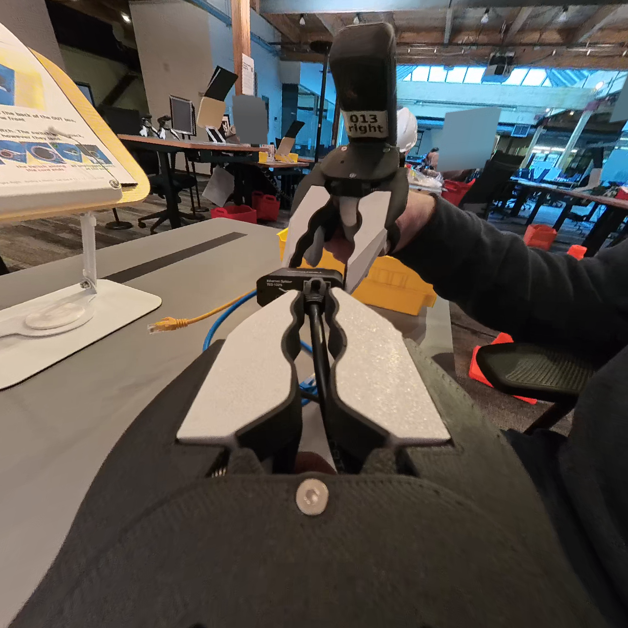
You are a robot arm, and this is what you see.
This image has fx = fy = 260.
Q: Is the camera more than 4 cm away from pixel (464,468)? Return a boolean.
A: True
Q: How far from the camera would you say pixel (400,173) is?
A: 23 cm from the camera.
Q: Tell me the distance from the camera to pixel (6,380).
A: I'd estimate 28 cm.
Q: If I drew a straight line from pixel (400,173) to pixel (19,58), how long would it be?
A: I'd say 50 cm.
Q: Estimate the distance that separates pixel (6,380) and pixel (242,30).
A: They're about 503 cm apart.
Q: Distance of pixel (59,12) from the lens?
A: 478 cm from the camera.
